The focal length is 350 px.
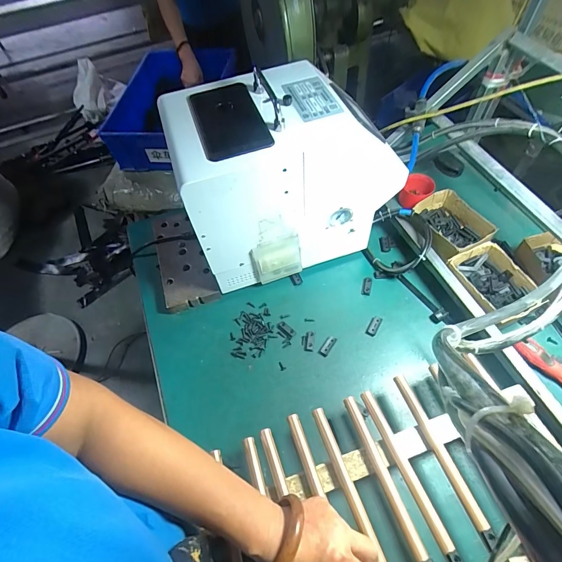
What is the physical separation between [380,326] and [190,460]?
388 millimetres

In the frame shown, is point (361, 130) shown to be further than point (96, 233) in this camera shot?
No

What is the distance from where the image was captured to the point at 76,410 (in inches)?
12.21

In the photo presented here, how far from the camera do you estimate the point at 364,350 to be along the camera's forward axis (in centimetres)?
60.1

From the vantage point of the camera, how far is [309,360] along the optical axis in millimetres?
599

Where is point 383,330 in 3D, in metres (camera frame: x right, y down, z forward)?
(0.181, 0.088, 0.615)

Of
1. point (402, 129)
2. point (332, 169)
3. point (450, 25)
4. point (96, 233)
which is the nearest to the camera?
point (332, 169)

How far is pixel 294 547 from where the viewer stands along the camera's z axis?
1.113ft

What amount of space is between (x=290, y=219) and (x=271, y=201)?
5.6 centimetres

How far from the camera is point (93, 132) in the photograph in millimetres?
2375

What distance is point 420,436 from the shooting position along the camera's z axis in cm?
48.2

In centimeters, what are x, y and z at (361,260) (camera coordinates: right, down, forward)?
(16.5, -4.2, 71.3)

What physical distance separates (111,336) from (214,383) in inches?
50.76

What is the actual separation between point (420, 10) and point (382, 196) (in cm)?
87.1

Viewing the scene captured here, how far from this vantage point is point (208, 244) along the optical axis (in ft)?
1.777

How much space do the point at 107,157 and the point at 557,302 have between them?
2616 millimetres

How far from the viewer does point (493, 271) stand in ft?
2.061

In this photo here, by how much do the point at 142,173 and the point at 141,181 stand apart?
57 millimetres

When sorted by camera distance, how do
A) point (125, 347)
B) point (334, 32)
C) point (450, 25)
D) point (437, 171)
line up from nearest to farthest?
point (437, 171)
point (334, 32)
point (450, 25)
point (125, 347)

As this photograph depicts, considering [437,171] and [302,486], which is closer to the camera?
[302,486]

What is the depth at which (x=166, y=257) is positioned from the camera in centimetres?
72.5

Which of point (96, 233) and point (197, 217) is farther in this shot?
point (96, 233)

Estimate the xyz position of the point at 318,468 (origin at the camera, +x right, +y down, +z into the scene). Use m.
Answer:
(0.050, 0.250, 0.465)
